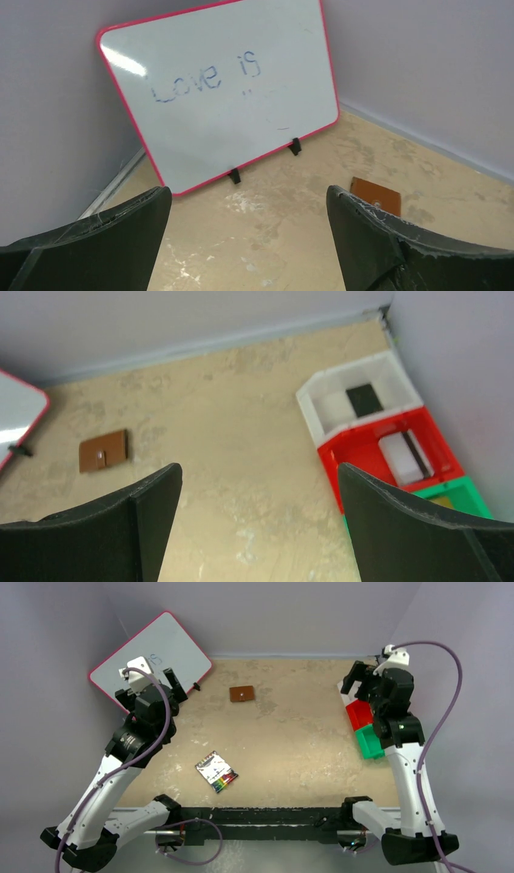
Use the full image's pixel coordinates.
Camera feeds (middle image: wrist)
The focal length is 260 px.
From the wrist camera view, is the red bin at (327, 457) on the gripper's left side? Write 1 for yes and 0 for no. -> 0
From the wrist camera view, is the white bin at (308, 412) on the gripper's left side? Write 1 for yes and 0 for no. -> 0
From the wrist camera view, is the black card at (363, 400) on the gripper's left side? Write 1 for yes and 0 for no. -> 0
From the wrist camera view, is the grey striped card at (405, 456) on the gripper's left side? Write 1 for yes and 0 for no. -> 0
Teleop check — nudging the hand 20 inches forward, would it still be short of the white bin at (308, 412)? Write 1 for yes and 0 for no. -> 0
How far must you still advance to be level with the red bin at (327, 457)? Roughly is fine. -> Approximately 18 centimetres.
